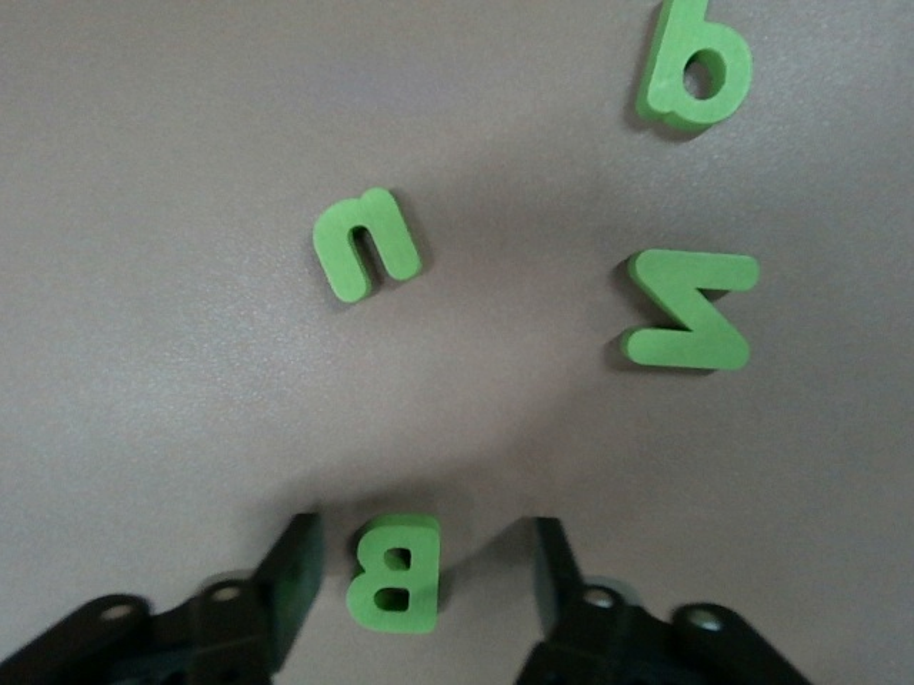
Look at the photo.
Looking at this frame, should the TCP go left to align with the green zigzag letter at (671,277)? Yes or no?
no
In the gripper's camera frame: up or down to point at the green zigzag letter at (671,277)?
up
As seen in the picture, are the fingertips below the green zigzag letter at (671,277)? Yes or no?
yes
